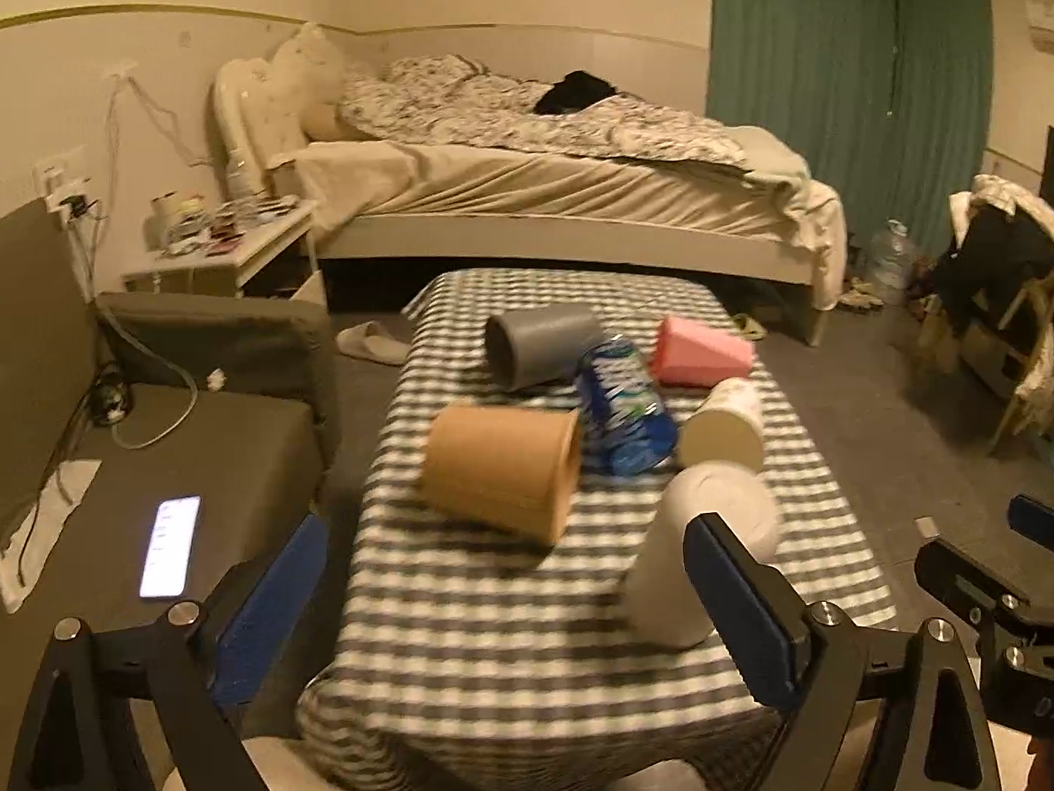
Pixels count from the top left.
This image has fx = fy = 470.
the tan cup @ (506, 468) width, estimated ... 8 centimeters
camera proximity the phone @ (164, 574) vs the tan cup @ (506, 468) ... the tan cup
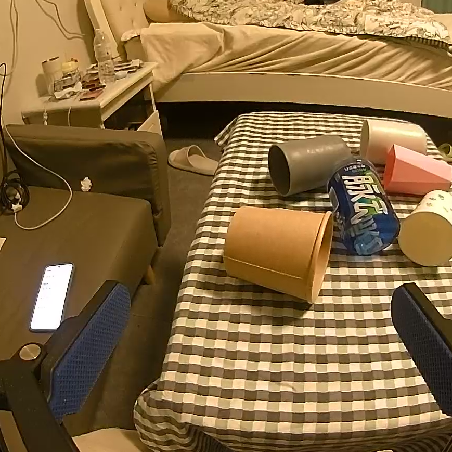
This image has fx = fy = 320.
the brown paper cup @ (278, 249) width, estimated ... 7 centimeters
camera proximity the brown paper cup @ (278, 249) vs the grey cup @ (304, 165) ... the brown paper cup
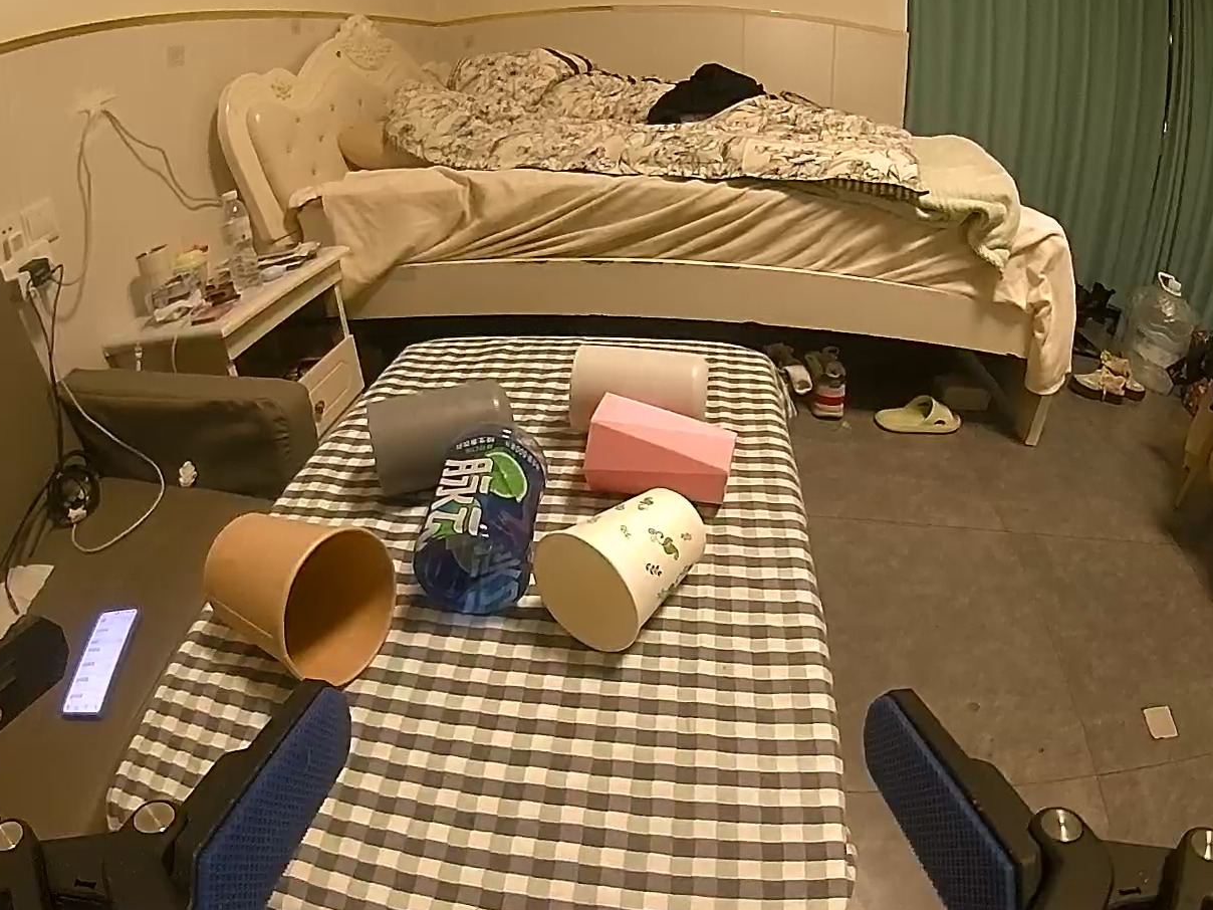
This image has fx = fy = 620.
the blue can @ (473, 547) width, estimated ... 6 centimeters
camera proximity the phone vs the blue can @ (473, 547) ... the blue can
